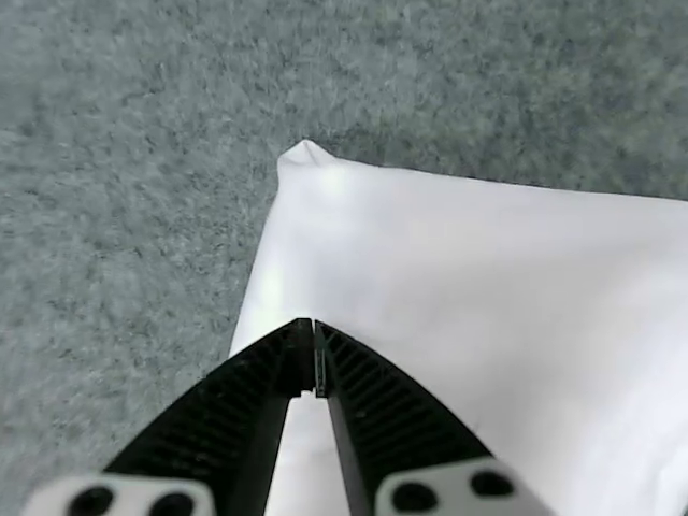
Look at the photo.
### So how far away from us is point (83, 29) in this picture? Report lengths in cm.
14.6

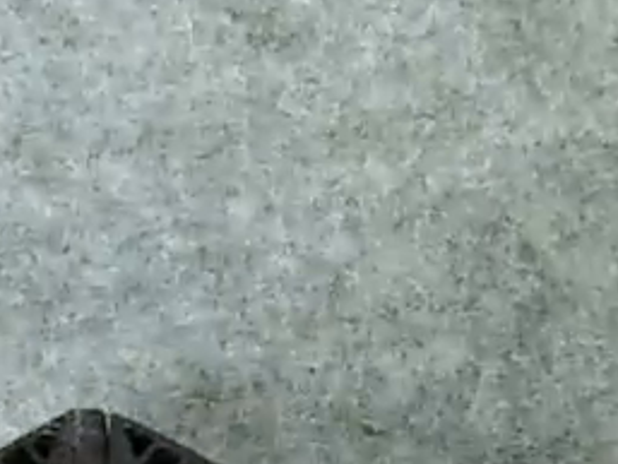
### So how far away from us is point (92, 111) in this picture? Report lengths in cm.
14.9

